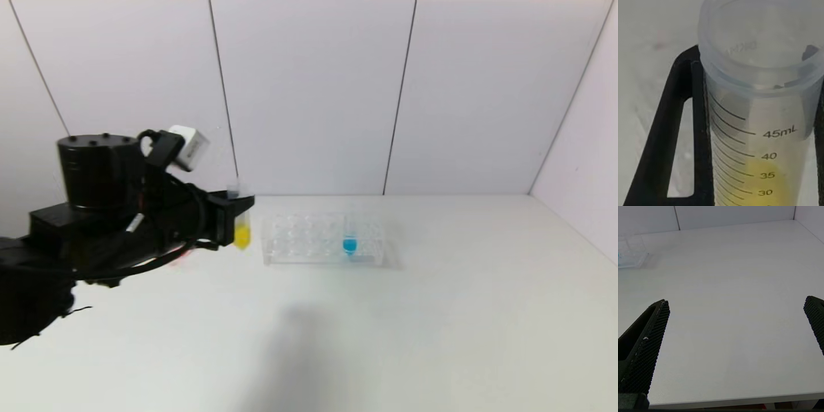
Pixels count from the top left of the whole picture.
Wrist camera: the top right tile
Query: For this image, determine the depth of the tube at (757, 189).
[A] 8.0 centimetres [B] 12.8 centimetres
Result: B
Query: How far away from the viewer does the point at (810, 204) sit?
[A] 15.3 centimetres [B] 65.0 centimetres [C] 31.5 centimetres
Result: C
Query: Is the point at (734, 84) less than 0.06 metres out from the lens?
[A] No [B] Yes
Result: A
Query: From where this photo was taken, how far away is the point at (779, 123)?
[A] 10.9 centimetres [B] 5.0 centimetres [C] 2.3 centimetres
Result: A
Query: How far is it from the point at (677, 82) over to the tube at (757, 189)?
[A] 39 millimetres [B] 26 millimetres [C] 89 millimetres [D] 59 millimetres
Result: A
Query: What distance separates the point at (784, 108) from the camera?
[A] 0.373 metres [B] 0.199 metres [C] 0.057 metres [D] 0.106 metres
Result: D
